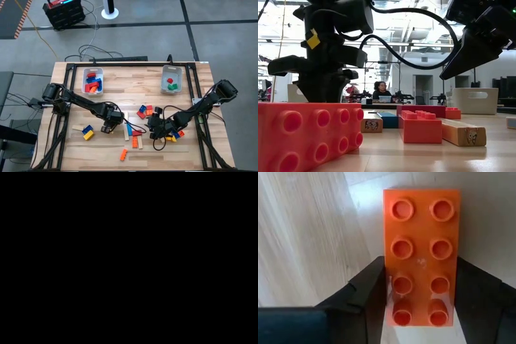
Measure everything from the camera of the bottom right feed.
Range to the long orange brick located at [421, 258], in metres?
Roughly 0.089 metres.

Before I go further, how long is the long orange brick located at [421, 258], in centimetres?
I'd guess 6.2 centimetres.

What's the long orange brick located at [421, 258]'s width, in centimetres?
It measures about 3.1 centimetres.

